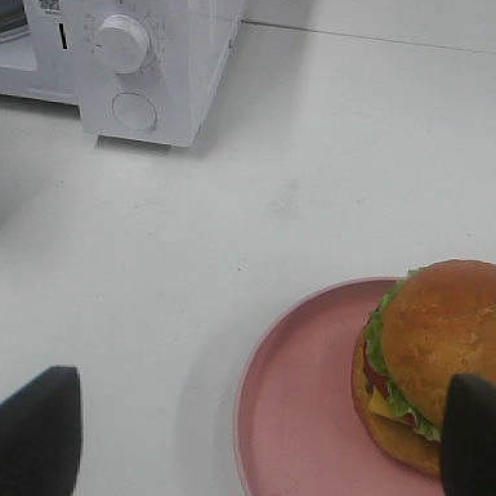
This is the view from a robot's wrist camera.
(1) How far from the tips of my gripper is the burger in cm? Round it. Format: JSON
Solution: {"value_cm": 19}
